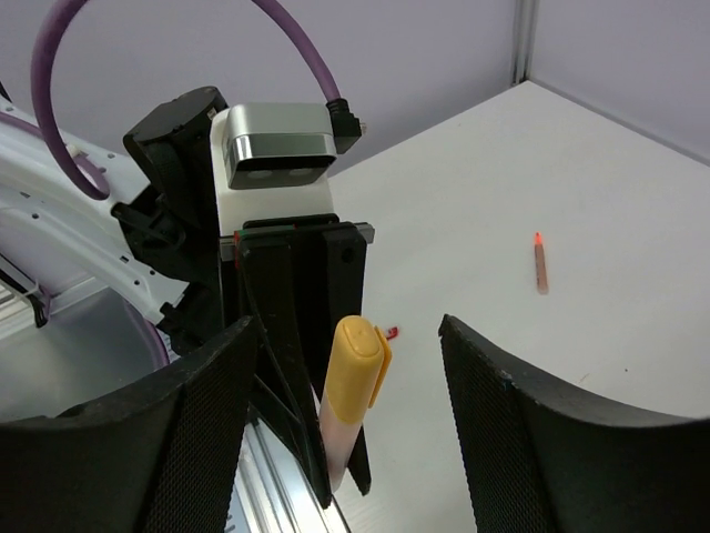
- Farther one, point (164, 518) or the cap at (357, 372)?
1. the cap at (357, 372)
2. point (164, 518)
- 1. the cap at (357, 372)
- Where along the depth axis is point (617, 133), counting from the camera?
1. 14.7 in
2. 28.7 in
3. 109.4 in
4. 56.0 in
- 2. 28.7 in
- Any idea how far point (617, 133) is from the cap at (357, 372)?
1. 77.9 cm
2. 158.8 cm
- 1. 77.9 cm
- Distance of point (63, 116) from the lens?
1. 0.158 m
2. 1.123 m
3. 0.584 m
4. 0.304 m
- 3. 0.584 m
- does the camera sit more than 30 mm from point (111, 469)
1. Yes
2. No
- 1. Yes
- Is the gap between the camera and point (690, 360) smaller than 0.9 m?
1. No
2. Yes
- 2. Yes
